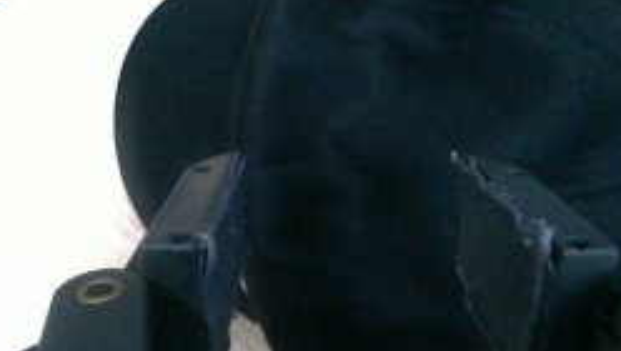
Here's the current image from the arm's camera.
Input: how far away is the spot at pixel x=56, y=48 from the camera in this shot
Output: 9.1 in
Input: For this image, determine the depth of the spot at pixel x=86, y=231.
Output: 8.1 in
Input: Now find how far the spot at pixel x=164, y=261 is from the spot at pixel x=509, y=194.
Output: 2.1 in
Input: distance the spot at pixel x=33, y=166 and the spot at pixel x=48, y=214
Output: 0.8 in
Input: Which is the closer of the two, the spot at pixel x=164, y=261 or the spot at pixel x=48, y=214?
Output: the spot at pixel x=164, y=261
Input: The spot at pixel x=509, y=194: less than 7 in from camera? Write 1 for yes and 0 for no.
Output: 1
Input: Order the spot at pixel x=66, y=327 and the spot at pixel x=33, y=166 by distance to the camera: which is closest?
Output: the spot at pixel x=66, y=327
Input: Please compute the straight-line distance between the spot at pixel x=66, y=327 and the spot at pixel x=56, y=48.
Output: 8.0 in
